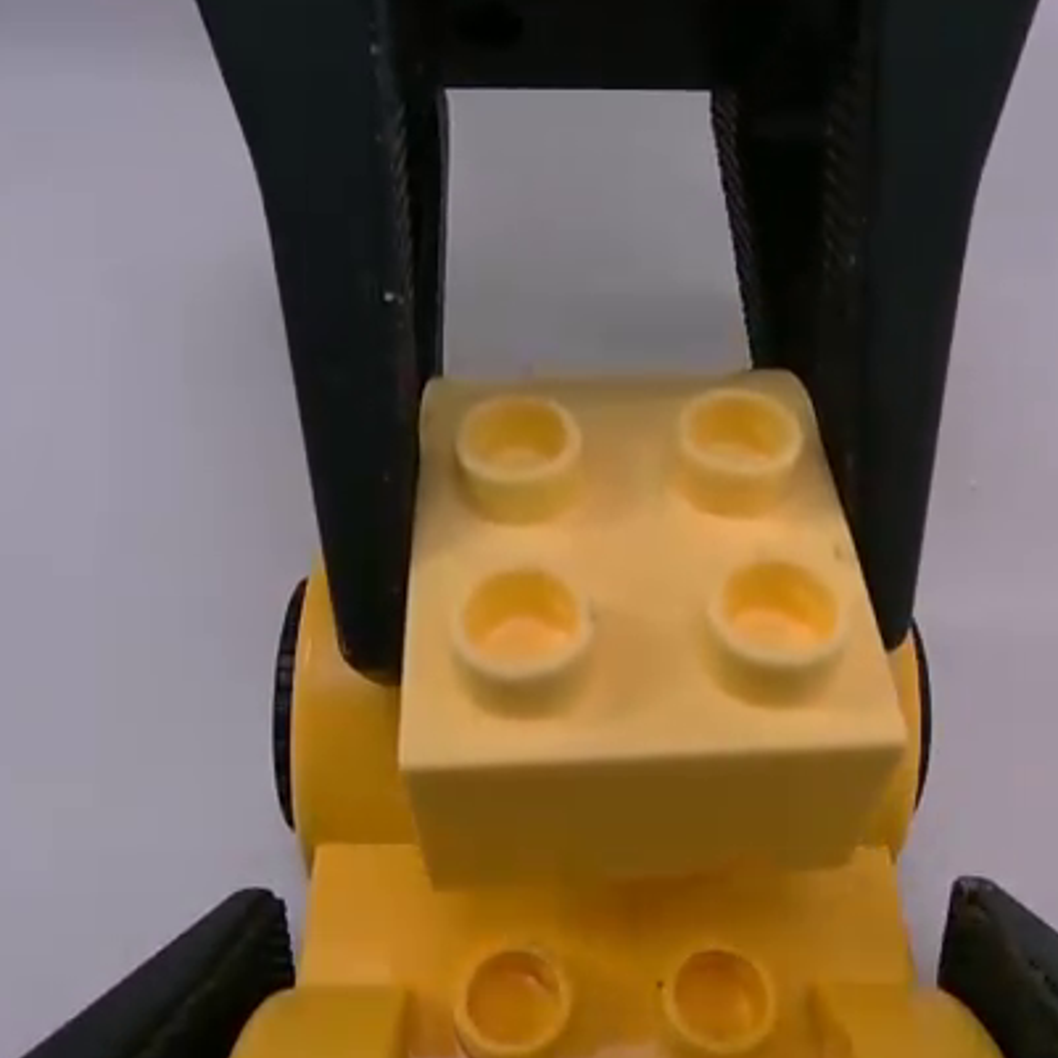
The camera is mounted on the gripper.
Can the hand, opened 0.05 m, get around the block near 650,692?
Answer: Yep.
How long would a straight line from the block near 650,692 to the black wheel near 294,613 be?
Answer: Approx. 0.042 m.
What is the distance between the camera and the block near 650,692?
Answer: Approx. 0.068 m.
